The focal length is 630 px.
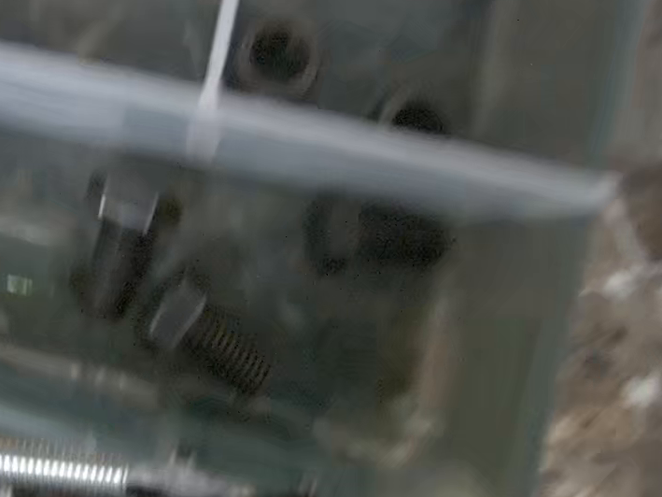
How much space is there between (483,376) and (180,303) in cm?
7.0

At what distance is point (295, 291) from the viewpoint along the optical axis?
0.572 feet

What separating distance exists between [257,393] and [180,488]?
0.036 meters

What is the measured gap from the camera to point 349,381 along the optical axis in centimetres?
17.7

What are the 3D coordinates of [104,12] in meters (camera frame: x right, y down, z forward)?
(-0.061, -0.061, 0.165)

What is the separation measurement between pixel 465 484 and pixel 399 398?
3.3 centimetres

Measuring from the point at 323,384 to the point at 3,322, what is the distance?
89 millimetres

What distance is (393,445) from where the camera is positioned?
0.179m

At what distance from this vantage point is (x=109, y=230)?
0.486 feet

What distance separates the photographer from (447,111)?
184 millimetres

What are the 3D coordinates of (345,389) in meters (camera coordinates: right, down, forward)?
(0.002, 0.035, 0.177)

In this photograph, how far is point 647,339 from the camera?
0.641ft

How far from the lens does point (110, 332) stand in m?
0.163

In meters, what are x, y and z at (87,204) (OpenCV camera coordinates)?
(-0.066, -0.012, 0.162)

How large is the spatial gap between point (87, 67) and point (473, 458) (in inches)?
5.15

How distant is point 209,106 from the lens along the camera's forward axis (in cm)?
11.5

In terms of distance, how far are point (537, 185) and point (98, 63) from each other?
11.0 centimetres

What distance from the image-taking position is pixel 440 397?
176 mm
